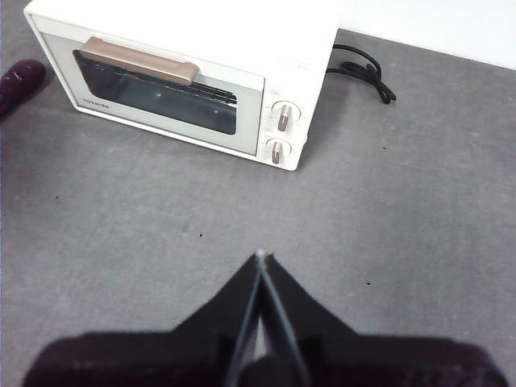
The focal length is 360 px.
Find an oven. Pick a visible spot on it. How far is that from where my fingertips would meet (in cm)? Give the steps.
Where the fingertips would meet: at (264, 262), depth ≈ 13.4 cm
Oven: at (185, 76), depth ≈ 41.5 cm
Ahead = object depth - fingertip depth = 41.5 - 13.4 = 28.1 cm
Right of the fingertips ≈ -9.0 cm
Down from the fingertips ≈ -15.9 cm
Distance = sqrt(ahead^2 + right^2 + down^2) = sqrt(28.1^2 + (-9.0)^2 + (-15.9)^2) = 33.5 cm
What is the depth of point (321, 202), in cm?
57.5
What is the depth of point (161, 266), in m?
0.50
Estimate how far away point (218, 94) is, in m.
0.47
